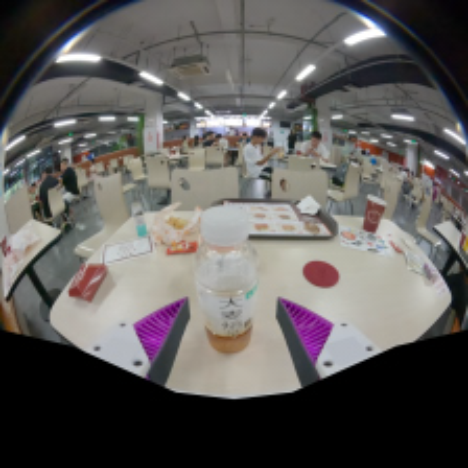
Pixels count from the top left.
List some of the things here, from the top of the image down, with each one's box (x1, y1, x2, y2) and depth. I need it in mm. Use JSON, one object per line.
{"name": "beige chair", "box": [205, 146, 224, 167], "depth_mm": 3655}
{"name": "beige chair", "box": [188, 148, 205, 171], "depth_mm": 3470}
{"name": "beige chair", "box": [288, 155, 313, 171], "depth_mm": 1754}
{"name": "beige chair", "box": [146, 157, 171, 203], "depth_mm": 2054}
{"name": "beige chair", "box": [328, 163, 359, 215], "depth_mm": 1789}
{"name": "beige chair", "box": [171, 167, 238, 211], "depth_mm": 894}
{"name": "beige chair", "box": [272, 167, 328, 209], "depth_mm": 877}
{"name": "beige chair", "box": [75, 173, 130, 259], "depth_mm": 1082}
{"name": "red paper cup", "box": [364, 194, 387, 234], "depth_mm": 491}
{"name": "white crumpled napkin", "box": [297, 196, 320, 215], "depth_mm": 665}
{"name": "crumpled food wrapper", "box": [150, 203, 203, 247], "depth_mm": 464}
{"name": "clear plastic bottle", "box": [132, 203, 148, 236], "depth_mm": 505}
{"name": "clear plastic bottle", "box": [194, 207, 259, 353], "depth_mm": 152}
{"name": "red sauce packet", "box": [167, 240, 198, 255], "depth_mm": 471}
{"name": "dark red coaster", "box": [303, 261, 338, 288], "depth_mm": 372}
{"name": "red food box", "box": [69, 263, 107, 301], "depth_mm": 297}

